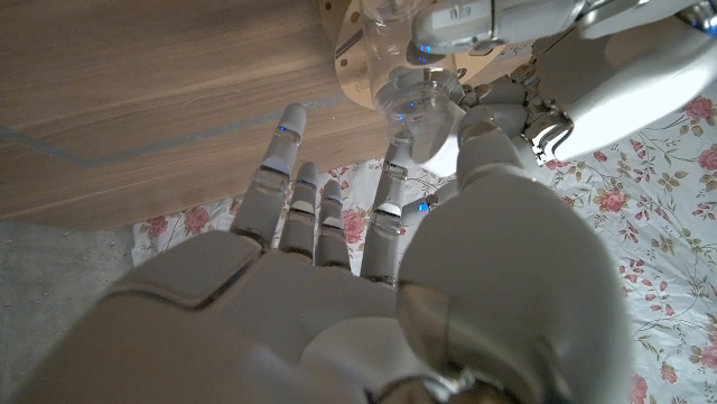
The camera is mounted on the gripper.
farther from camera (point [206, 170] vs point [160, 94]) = point [206, 170]
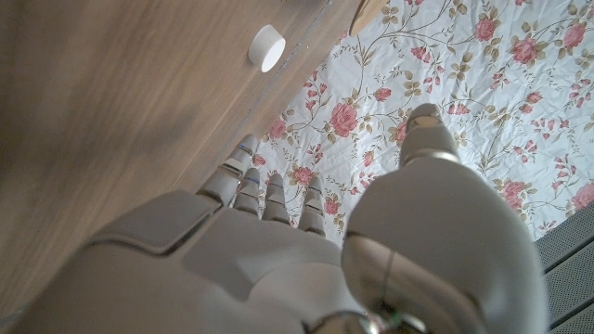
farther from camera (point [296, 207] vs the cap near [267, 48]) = point [296, 207]
